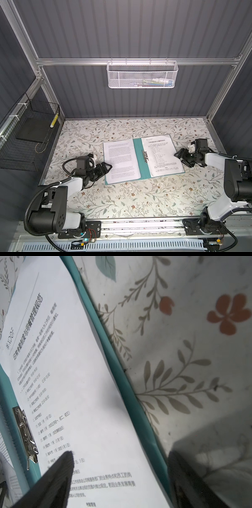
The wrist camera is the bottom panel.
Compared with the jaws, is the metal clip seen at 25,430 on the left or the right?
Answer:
Left
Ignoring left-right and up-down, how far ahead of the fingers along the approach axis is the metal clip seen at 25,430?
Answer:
About 0.114 meters
